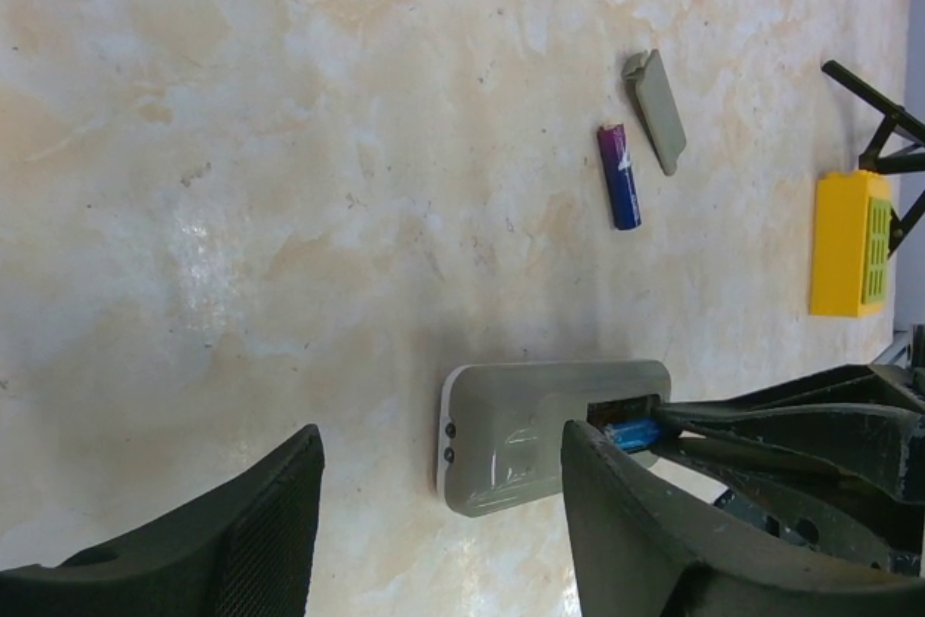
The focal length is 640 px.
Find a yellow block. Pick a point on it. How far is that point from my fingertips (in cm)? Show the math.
Where the fingertips would meet: pixel (447, 437), depth ≈ 14.9 cm
Yellow block: pixel (856, 195), depth ≈ 43.5 cm
Forward = object depth - fingertip depth = 43.5 - 14.9 = 28.6 cm
Right of the fingertips ≈ 28.2 cm
Down from the fingertips ≈ -12.9 cm
Straight-line distance = √(forward² + right² + down²) = √(28.6² + 28.2² + (-12.9)²) = 42.2 cm
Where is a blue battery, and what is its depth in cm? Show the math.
Pixel: (612, 140)
Edges: (609, 126), (629, 229)
Size in pixels = √((629 - 609)² + (229 - 126)²) = 105 px
Actual size ≈ 4.3 cm
Depth = focal length × actual size / size in pixels = 640 × 4.3 / 105 = 26.2 cm
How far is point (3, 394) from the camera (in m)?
0.13
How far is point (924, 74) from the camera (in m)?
0.62
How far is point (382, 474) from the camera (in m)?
0.20
